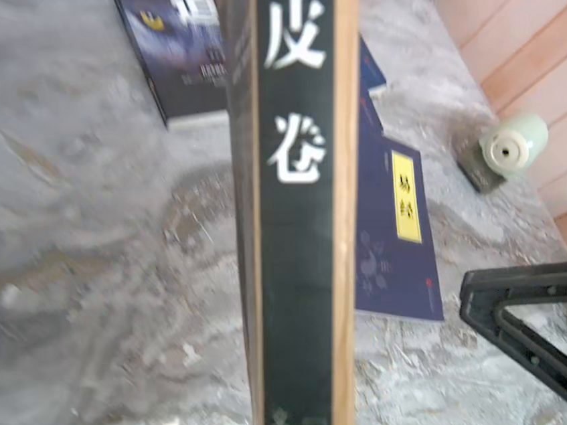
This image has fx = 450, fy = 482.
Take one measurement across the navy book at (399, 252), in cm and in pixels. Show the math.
Physical span: about 17.6 cm
Edges: (399, 142), (399, 316)
Span in the image = 316 - 142 = 174 px
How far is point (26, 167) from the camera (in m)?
0.315
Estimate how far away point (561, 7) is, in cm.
62.8
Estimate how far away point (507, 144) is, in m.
0.498
